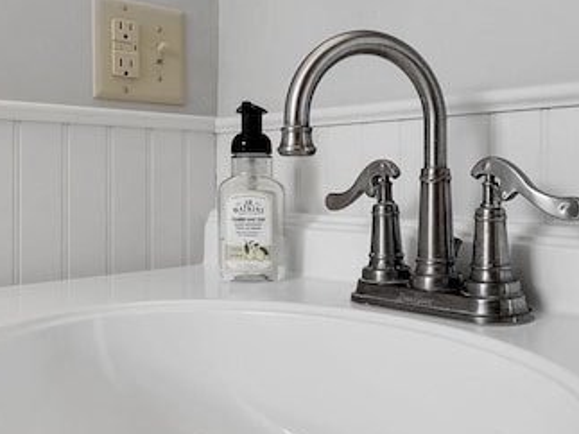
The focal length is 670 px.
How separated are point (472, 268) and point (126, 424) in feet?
1.12

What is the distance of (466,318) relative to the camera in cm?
57

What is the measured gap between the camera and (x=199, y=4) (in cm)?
101

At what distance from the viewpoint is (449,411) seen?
0.49 m

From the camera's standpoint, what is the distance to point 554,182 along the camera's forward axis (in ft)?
2.06

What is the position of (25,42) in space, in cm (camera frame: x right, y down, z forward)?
(-32, -22, 85)

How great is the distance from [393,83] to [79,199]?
43 cm

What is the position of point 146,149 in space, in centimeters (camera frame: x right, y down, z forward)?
(-20, -9, 95)

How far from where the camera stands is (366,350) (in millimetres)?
582

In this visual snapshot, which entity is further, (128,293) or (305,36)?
(305,36)

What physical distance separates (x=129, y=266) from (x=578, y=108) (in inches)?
24.3

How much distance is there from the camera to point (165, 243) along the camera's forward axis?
38.5 inches

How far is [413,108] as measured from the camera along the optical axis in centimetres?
74

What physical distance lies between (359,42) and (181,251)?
50cm

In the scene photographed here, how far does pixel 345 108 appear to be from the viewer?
82cm

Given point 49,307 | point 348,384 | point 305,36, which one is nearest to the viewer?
point 348,384

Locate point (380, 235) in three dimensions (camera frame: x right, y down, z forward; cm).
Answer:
(9, 2, 68)

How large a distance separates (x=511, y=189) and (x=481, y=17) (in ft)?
0.74

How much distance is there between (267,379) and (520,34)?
42cm

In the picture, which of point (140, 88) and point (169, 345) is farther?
point (140, 88)

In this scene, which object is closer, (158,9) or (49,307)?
(49,307)

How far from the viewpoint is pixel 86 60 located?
2.96ft

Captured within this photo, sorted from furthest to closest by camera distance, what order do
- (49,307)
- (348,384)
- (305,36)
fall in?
(305,36)
(49,307)
(348,384)
